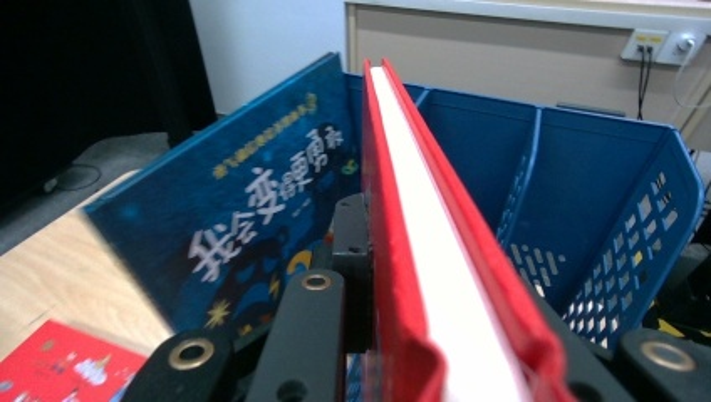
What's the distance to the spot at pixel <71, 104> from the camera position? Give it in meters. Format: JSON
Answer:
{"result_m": 1.45}
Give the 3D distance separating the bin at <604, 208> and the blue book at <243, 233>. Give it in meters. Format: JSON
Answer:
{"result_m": 0.27}
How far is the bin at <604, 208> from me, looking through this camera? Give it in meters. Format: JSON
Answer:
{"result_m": 0.29}
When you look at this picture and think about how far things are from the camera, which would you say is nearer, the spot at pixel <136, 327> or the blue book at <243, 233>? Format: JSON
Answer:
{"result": "blue book at <243, 233>"}
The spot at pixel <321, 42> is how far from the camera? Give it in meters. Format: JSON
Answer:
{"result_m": 1.47}
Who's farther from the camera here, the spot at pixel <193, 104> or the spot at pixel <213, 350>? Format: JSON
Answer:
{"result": "spot at pixel <193, 104>"}
